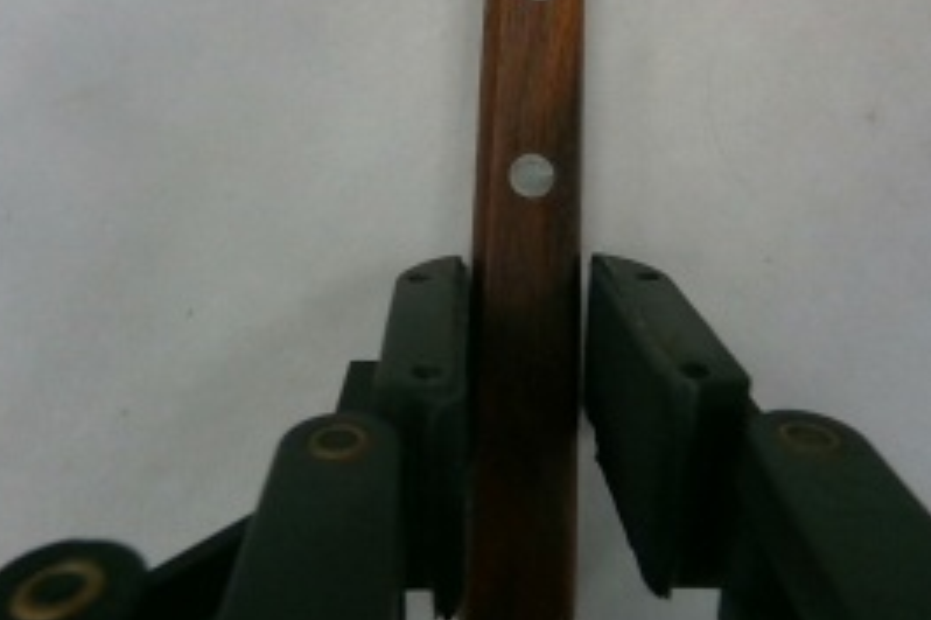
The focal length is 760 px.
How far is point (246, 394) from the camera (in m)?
0.11
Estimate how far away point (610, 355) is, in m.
0.09
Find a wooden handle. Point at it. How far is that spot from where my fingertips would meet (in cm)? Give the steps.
Where the fingertips would meet: at (529, 318), depth ≈ 11.4 cm
Wooden handle: at (523, 274), depth ≈ 9.1 cm
Forward = object depth - fingertip depth = 9.1 - 11.4 = -2.3 cm
Right of the fingertips ≈ -0.3 cm
Down from the fingertips ≈ -0.7 cm
Straight-line distance = √(forward² + right² + down²) = √((-2.3)² + (-0.3)² + (-0.7)²) = 2.4 cm
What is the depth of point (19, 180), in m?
0.11
